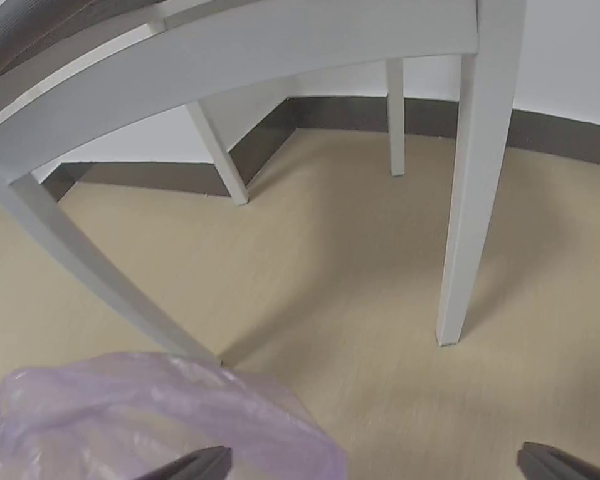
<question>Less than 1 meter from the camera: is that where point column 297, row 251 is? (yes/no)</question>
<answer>yes</answer>
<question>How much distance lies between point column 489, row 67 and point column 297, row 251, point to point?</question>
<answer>0.443 meters</answer>
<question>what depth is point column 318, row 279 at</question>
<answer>0.508 meters</answer>
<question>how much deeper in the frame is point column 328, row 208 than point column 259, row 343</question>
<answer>0.154 meters</answer>
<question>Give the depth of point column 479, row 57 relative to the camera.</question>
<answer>0.142 meters</answer>
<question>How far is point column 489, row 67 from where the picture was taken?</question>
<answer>0.145 meters</answer>
